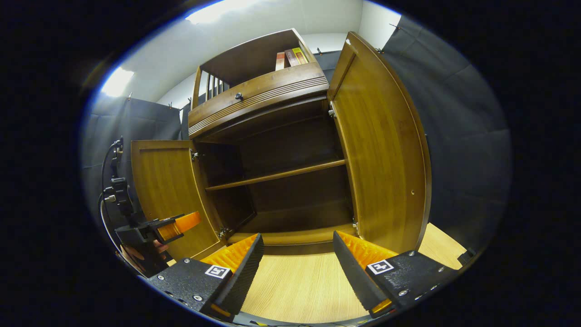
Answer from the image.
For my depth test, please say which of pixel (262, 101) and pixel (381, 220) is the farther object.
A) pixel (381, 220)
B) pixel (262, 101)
B
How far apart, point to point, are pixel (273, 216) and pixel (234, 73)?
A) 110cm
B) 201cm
A
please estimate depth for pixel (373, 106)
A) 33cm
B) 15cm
B
